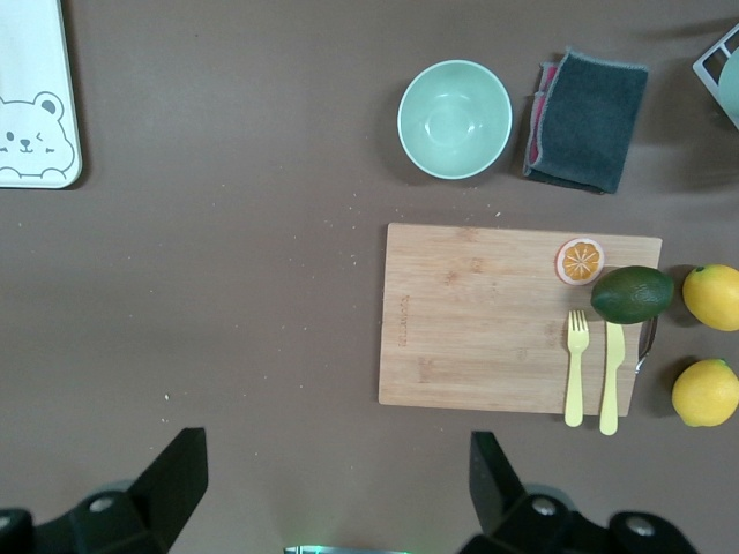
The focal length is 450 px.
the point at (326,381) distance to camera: 59.7 cm
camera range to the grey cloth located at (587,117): 49.5 cm
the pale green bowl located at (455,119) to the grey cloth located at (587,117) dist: 14.6 cm
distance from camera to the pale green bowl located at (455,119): 50.3 cm
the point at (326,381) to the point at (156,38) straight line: 46.3 cm
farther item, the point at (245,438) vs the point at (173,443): The point at (245,438)
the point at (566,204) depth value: 53.5 cm
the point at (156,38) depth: 51.0 cm
